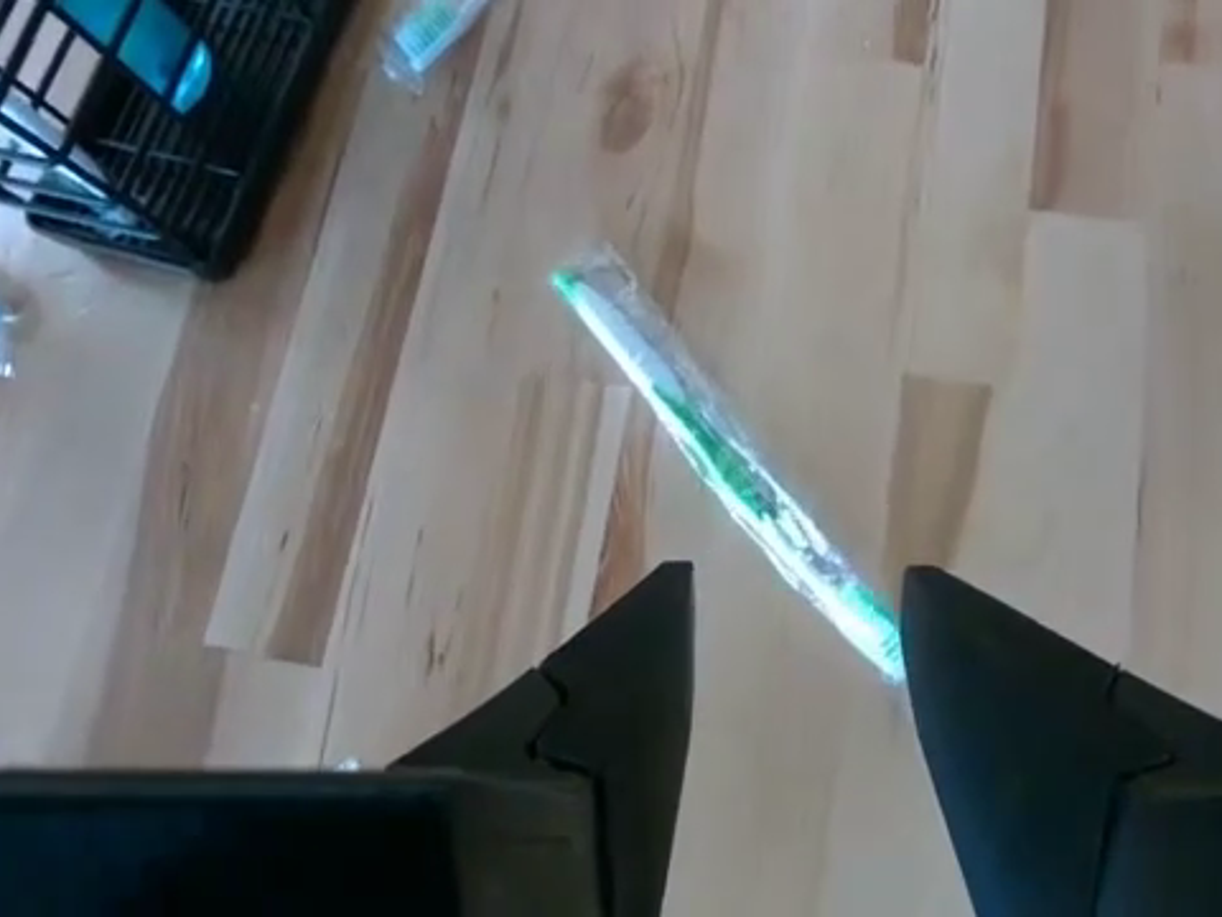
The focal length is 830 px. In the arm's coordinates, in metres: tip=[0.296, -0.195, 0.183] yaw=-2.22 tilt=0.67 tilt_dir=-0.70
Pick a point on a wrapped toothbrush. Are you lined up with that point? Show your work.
Wrapped toothbrush: at (724, 464)
Where the gripper would land if lowered vertically: (727, 687)
Offset right in the picture ≈ -0.002 m
Offset up in the picture ≈ 0.072 m
Picture right, in the arm's axes = (cos(yaw), sin(yaw)) = (cos(-2.22), sin(-2.22)) = (-0.605, -0.797)
Picture up, in the arm's axes = (-sin(yaw), cos(yaw)) = (0.797, -0.605)
Move = offset right · picture right + offset up · picture up = -0.002 · (-0.605, -0.797) + 0.072 · (0.797, -0.605) = (0.059, -0.042) m
Goal = tip + move = (0.296, -0.195) + (0.059, -0.042) = (0.355, -0.237) m
Distance to move = √(0.059² + (-0.042)²) = 0.072 m
Lined up (within 0.02 m)? 0.072 ≥ 0.02, so no
